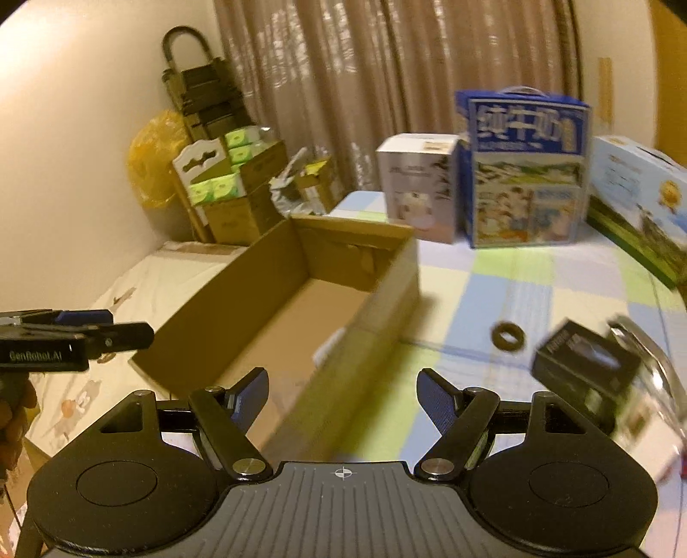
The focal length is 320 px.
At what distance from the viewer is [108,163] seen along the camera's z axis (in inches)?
46.46

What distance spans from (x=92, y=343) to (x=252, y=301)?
327 mm

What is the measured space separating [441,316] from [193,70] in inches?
76.49

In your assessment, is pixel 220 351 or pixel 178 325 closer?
pixel 178 325

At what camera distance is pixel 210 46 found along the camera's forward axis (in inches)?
56.97

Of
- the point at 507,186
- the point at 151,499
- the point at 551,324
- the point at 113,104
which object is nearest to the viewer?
the point at 151,499

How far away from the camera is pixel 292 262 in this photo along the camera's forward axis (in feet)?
1.743

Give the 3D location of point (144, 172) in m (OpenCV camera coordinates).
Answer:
(-0.953, -0.598, 1.248)

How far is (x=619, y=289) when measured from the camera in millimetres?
399

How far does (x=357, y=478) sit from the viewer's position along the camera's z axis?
55 millimetres

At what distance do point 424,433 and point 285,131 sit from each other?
1850 mm

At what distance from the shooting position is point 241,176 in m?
1.117

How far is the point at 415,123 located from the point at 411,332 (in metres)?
1.297

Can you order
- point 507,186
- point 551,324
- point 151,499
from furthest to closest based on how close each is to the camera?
point 507,186 > point 551,324 > point 151,499

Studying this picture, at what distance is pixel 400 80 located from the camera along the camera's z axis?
1.242 m

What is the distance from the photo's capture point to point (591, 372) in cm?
26.1

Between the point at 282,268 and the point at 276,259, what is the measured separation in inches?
0.84

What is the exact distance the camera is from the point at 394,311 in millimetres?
386

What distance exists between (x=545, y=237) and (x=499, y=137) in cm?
21.6

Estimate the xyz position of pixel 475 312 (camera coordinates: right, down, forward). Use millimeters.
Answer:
(193, 23, 444)

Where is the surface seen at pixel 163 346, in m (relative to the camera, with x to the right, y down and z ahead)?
(-0.218, 0.061, 0.344)

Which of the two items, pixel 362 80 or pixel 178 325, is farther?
pixel 362 80
